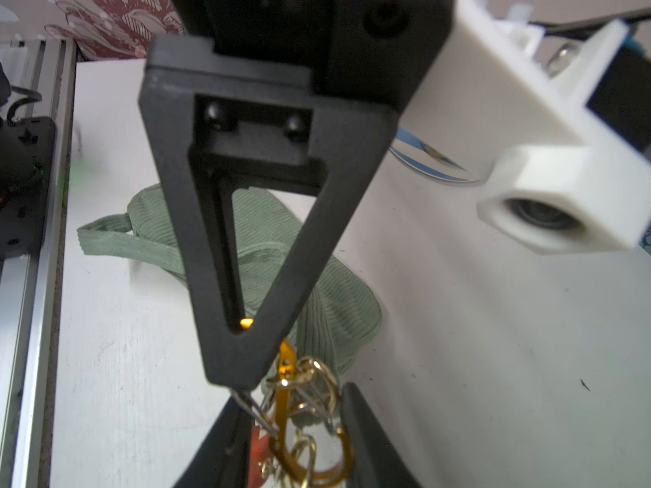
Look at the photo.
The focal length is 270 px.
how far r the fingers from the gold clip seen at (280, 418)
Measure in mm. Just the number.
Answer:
15
